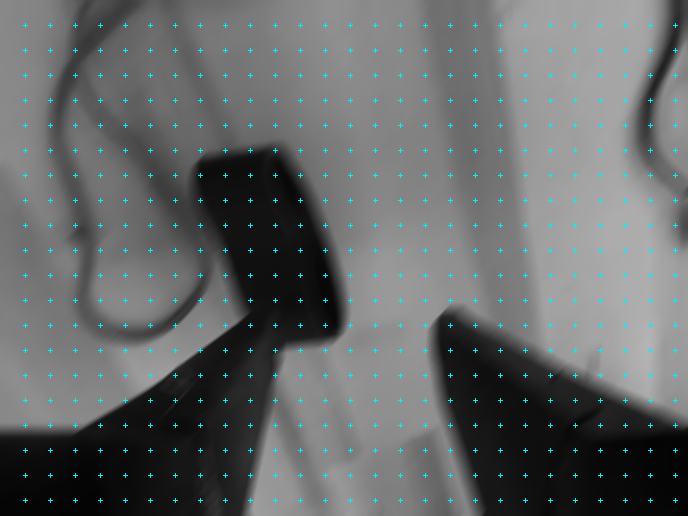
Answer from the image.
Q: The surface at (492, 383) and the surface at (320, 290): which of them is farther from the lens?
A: the surface at (320, 290)
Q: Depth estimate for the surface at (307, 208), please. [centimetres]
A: 12.4 cm
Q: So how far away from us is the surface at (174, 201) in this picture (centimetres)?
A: 12.5 cm
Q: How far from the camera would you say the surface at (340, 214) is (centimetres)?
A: 13.6 cm
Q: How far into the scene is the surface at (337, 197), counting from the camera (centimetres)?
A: 13.4 cm
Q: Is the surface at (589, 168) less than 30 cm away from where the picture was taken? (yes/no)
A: yes
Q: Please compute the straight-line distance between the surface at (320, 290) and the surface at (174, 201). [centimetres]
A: 4.7 cm
